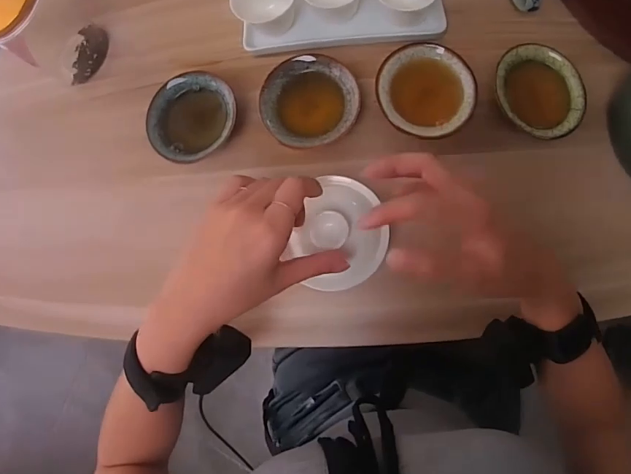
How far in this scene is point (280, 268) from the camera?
0.295m

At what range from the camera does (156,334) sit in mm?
291

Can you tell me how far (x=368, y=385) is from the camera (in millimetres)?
454

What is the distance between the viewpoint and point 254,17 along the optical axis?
379 millimetres

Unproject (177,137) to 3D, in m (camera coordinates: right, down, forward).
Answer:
(-0.131, -0.094, 0.405)

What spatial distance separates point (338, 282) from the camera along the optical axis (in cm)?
36.0

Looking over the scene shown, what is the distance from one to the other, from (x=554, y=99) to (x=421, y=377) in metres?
0.316

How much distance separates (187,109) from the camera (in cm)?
40.6

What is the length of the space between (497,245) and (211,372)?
0.238 metres

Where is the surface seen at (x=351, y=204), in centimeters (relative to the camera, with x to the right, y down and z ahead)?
(2.8, -2.5, 35.1)

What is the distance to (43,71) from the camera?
1.534 feet

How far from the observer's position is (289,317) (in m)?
0.401

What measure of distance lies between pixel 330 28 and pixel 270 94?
0.315 feet

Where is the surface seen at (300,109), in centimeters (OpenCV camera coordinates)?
(-1.3, -11.5, 39.7)

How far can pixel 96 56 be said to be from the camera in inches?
17.51

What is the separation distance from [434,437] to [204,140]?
1.054 ft

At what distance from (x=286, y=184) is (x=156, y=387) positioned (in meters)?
0.169

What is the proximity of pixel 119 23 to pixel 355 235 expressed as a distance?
388 millimetres
